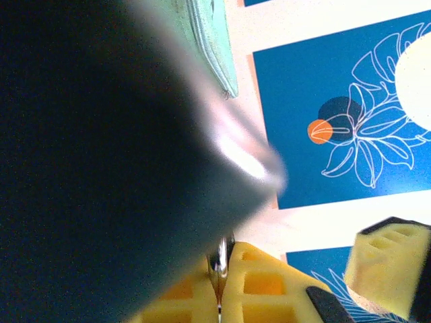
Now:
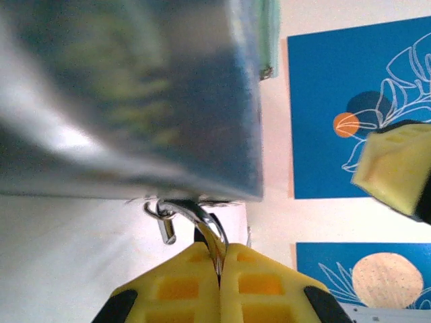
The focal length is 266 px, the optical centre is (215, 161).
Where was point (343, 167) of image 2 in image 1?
[322, 173]
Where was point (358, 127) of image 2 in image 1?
[332, 132]
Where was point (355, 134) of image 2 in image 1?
[330, 139]
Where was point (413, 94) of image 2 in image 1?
[380, 96]
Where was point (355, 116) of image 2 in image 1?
[328, 122]
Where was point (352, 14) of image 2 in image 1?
[312, 25]
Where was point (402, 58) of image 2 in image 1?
[365, 62]
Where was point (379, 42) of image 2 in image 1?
[341, 49]
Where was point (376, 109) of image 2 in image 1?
[347, 113]
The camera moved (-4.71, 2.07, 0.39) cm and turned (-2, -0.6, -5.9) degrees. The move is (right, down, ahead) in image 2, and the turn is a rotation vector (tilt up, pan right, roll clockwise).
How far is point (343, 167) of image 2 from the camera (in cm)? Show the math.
In image 1: (322, 173)
Lens distortion: small
Corrected for the turn = (322, 173) rotated by (2, 0.6, 5.9) degrees = (324, 175)
Disparity in x = 324 - 343 = -19 px
Pixels from centre = 324 - 215 = 109 px
Depth = (focal length · move right - pixels from centre · move ahead) / disparity = (266 · (-4.71) - 109 · 0.39) / (-19) = (-1252.86 - 42.51) / (-19) = -1295.37 / (-19) = 68.2 cm
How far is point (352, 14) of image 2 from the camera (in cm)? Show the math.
In image 1: (312, 25)
Lens distortion: small
Corrected for the turn = (312, 25) rotated by (2, 0.6, 5.9) degrees = (331, 24)
Disparity in x = 331 - 352 = -21 px
Pixels from centre = 331 - 215 = 116 px
Depth = (focal length · move right - pixels from centre · move ahead) / disparity = (266 · (-4.71) - 116 · 0.39) / (-21) = (-1252.86 - 45.24) / (-21) = -1298.1 / (-21) = 61.8 cm
